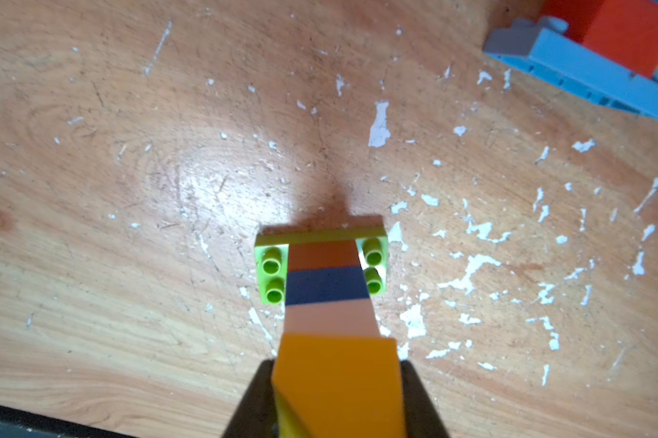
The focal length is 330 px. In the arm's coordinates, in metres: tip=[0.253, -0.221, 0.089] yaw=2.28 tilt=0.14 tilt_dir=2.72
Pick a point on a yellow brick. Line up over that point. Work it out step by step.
Yellow brick: pixel (339, 403)
Spot straight below the gripper: (321, 299)
Error right in the image ≈ 0.000 m
Error up in the image ≈ 0.013 m (measured parallel to the ground, though from here the point appears below the landing spot)
Image right, in the arm's axes = (cos(yaw), sin(yaw)) = (cos(2.28), sin(2.28)) = (-0.651, 0.759)
Image up, in the arm's axes = (-sin(yaw), cos(yaw)) = (-0.759, -0.651)
Move = error right × image right + error up × image up = 0.000 × (-0.651, 0.759) + 0.013 × (-0.759, -0.651) = (-0.010, -0.008) m
New position = tip + move = (0.253, -0.221) + (-0.010, -0.008) = (0.243, -0.229) m
Distance to move = √((-0.010)² + (-0.008)²) = 0.013 m
Lined up before moving (within 0.02 m)? 0.013 < 0.02, so yes
